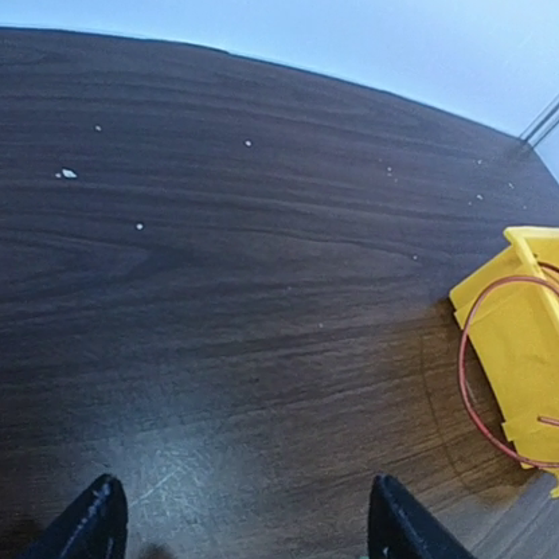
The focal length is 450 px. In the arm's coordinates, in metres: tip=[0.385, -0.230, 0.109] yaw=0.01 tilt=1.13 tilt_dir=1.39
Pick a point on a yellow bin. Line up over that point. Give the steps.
Yellow bin: at (543, 366)
Going straight down, the gripper lands at: (158, 528)
Offset right in the picture ≈ 0.225 m
Offset up in the picture ≈ 0.086 m
Picture right, in the arm's axes = (cos(yaw), sin(yaw)) = (cos(0.01), sin(0.01)) = (1.000, 0.010)
Picture up, in the arm's axes = (-sin(yaw), cos(yaw)) = (-0.010, 1.000)
Move = offset right × picture right + offset up × picture up = 0.225 × (1.000, 0.010) + 0.086 × (-0.010, 1.000) = (0.224, 0.088) m
Target = tip + move = (0.385, -0.230) + (0.224, 0.088) = (0.609, -0.142) m
Length of the move = √(0.224² + 0.088²) = 0.241 m
Lined up before moving (within 0.02 m)? 0.241 ≥ 0.02, so no
